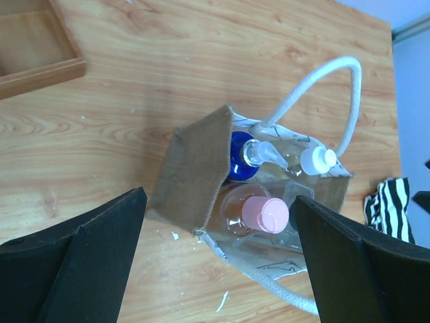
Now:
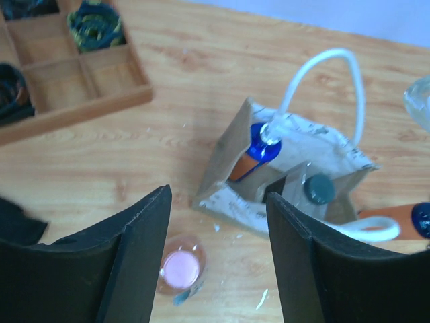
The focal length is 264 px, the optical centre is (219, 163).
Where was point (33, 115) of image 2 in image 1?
out of view
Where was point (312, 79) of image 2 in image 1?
[281, 52]
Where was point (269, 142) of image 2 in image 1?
[253, 164]
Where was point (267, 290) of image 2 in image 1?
[227, 292]
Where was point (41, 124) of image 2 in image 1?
out of view
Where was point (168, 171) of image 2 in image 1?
[114, 174]
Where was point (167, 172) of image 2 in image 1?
[113, 175]
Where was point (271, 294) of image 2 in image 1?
[232, 295]
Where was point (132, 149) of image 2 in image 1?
[62, 146]
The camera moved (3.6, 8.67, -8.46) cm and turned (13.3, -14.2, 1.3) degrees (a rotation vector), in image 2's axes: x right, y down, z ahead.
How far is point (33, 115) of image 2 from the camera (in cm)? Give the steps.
Same point in image 1: out of view, so can't triangulate
Estimated depth ≈ 37.6 cm
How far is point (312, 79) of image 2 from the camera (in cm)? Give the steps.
Same point in image 1: (281, 52)
Lens distortion: small
Corrected for the turn = (281, 52) rotated by (-13.3, 14.2, -1.3) degrees = (347, 110)
Parallax in x = 347 - 312 = 35 px
Pixels from centre = 347 - 219 = 128 px
Depth = (focal length * move right - pixels from centre * move ahead) / parallax = (264 * 3.6 - 128 * (-8.46)) / 35 = (950.4 - (-1082.88)) / 35 = 2033.28 / 35 = 58.1 cm
